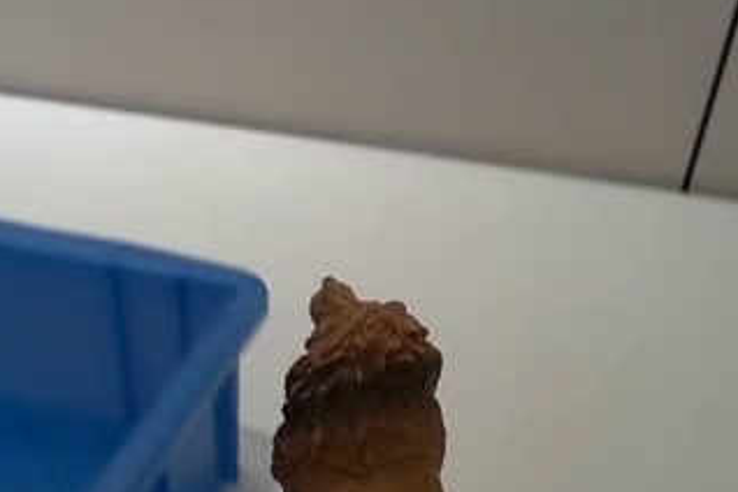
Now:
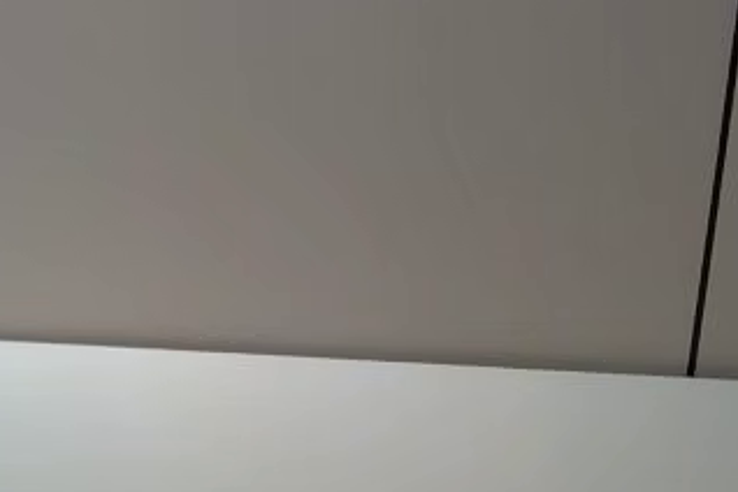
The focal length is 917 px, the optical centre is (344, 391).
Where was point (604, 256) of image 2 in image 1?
[616, 49]
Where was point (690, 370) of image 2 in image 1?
[685, 184]
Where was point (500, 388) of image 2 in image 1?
[489, 181]
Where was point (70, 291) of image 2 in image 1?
[35, 37]
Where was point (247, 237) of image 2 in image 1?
out of view
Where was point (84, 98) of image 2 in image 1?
out of view
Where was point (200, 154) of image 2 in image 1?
out of view
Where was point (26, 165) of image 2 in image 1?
out of view
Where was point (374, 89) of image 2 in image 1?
out of view
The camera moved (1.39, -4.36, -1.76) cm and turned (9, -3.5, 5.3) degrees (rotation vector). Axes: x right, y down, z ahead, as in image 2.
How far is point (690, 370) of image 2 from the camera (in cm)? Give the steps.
In image 1: (685, 184)
Lens distortion: small
With the camera's turn undone = (685, 184) rotated by (-9, 3.5, -5.3) degrees = (726, 295)
Disparity in y = 295 − 370 = -75 px
Pixels from centre = 295 − 391 = -96 px
Depth = (focal length × move down − pixels from centre × move ahead) ÷ disparity = (917 × (-4.36) − (-96) × (-1.76)) ÷ (-75) = (-3998.12 − 168.96) ÷ (-75) = -4167.08 ÷ (-75) = 55.6 cm
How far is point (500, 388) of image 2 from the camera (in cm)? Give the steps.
In image 1: (489, 181)
Lens distortion: small
With the camera's turn undone = (489, 181) rotated by (-9, 3.5, -5.3) degrees = (530, 312)
Disparity in y = 312 − 388 = -76 px
Pixels from centre = 312 − 391 = -79 px
Depth = (focal length × move down − pixels from centre × move ahead) ÷ disparity = (917 × (-4.36) − (-79) × (-1.76)) ÷ (-76) = (-3998.12 − 139.04) ÷ (-76) = -4137.16 ÷ (-76) = 54.4 cm
